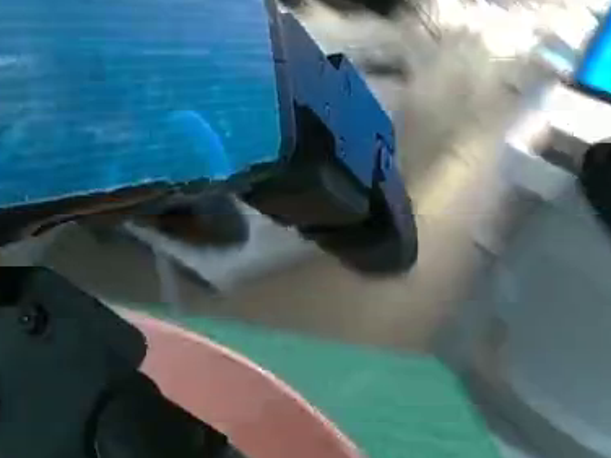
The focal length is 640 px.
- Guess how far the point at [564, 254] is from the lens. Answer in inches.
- It's 34.6 in away.
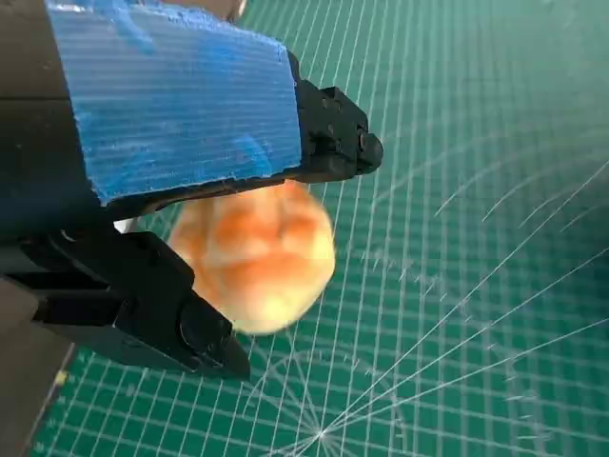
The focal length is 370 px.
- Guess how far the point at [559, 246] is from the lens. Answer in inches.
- It's 7.4 in away.
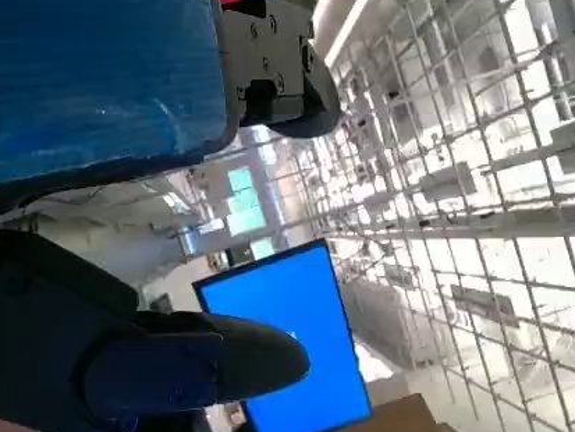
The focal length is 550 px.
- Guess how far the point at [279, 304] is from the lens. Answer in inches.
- It's 54.3 in away.
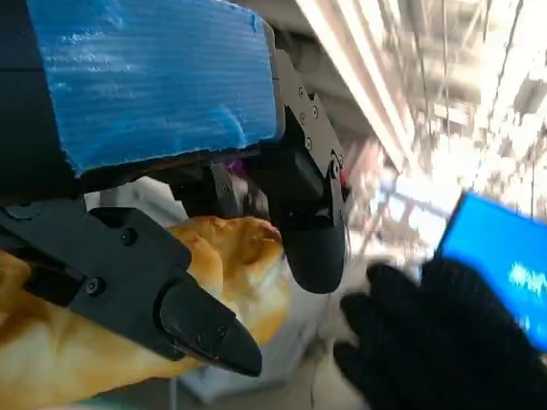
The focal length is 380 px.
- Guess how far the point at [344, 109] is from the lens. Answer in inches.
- It's 201.6 in away.
